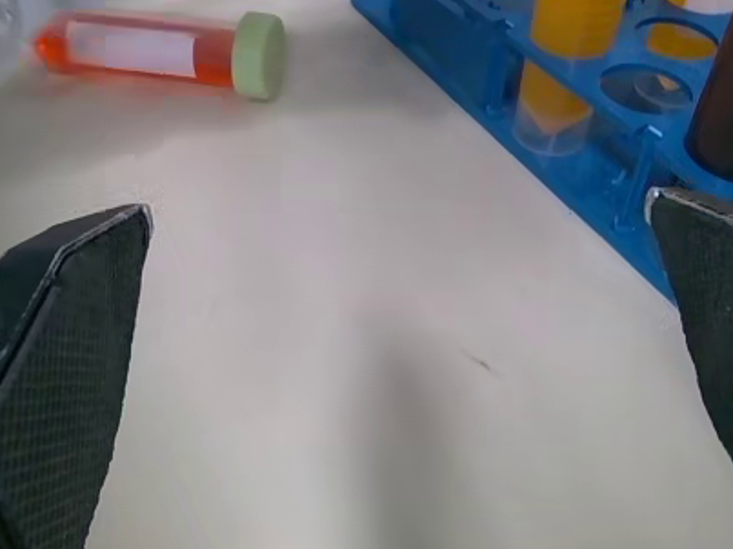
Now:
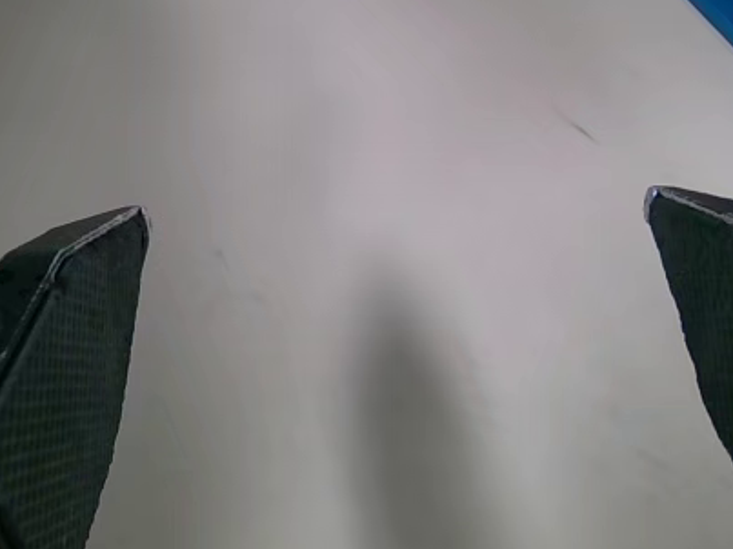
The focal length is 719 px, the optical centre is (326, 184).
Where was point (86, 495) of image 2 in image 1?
on the gripper
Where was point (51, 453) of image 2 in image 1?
on the gripper
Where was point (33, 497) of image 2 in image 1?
on the gripper
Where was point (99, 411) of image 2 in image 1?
on the gripper
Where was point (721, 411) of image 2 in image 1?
on the gripper
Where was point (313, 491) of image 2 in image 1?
out of view
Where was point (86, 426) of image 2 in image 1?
on the gripper
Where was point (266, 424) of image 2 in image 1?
out of view
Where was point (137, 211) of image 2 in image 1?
on the gripper
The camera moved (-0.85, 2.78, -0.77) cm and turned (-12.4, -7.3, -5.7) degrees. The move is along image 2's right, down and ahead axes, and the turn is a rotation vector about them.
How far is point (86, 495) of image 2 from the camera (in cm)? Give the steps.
Match in image 1: it moves with the camera, so can't triangulate
Estimated depth ≈ 7.3 cm
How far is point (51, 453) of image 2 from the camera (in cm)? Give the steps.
Match in image 1: it moves with the camera, so can't triangulate
Estimated depth ≈ 6.7 cm
